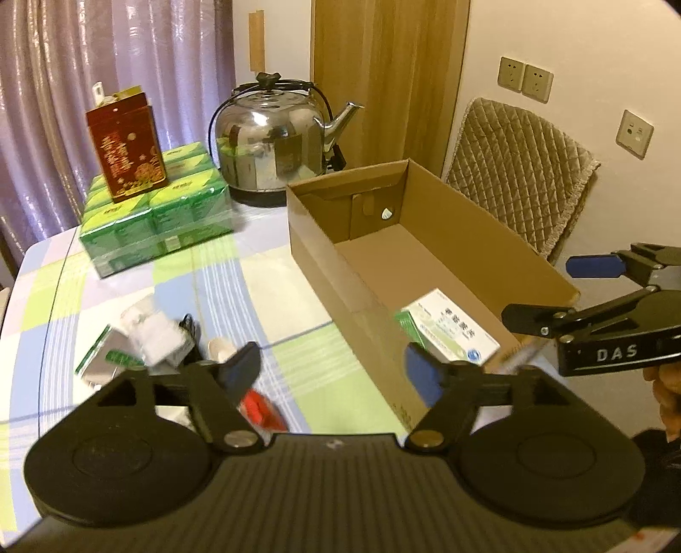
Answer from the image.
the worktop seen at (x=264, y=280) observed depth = 46.4 centimeters
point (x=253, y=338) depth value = 39.1 centimeters
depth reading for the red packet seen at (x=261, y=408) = 27.1 centimeters
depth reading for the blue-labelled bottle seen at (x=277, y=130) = not in the image
